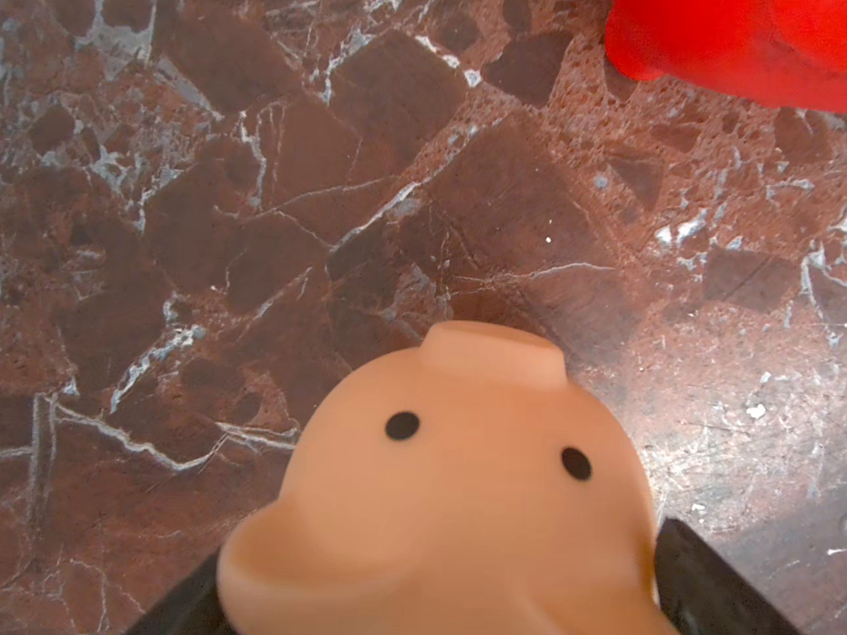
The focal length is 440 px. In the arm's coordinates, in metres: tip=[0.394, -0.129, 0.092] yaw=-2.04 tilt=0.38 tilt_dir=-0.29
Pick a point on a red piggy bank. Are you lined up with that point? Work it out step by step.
Red piggy bank: pixel (819, 6)
Where the gripper would land: (474, 409)
Error right in the picture ≈ 0.070 m
Error up in the picture ≈ 0.104 m
Picture right, in the arm's axes = (cos(yaw), sin(yaw)) = (cos(-2.04), sin(-2.04)) = (-0.452, -0.892)
Picture up, in the arm's axes = (-sin(yaw), cos(yaw)) = (0.892, -0.452)
Move = error right * picture right + error up * picture up = 0.070 * (-0.452, -0.892) + 0.104 * (0.892, -0.452) = (0.061, -0.109) m
Target = tip + move = (0.394, -0.129) + (0.061, -0.109) = (0.455, -0.238) m
Length of the move = sqrt(0.061^2 + (-0.109)^2) = 0.125 m
Lined up (within 0.02 m)? 0.125 >= 0.02, so no
